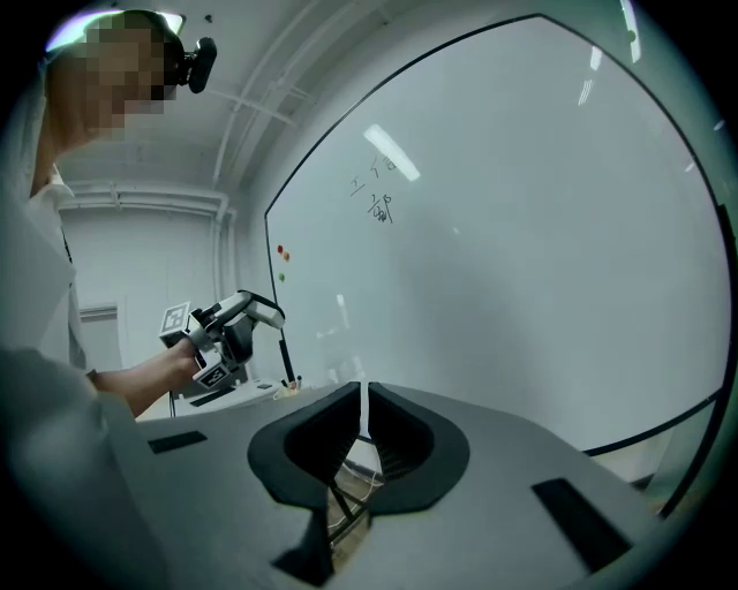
From where the picture was taken, point <296, 312> is about 54.8 cm away.
Looking through the camera, point <240, 331> is about 29.7 cm away.
Between point <496, 255> and point <233, 296>, the lens is nearest to point <496, 255>.
The distance from the camera to point <346, 286> comes out to 39.8 cm.
Measured from the camera, point <283, 216> is 58.6 cm away.
Looking through the camera, point <499, 326> is about 21.3 cm away.
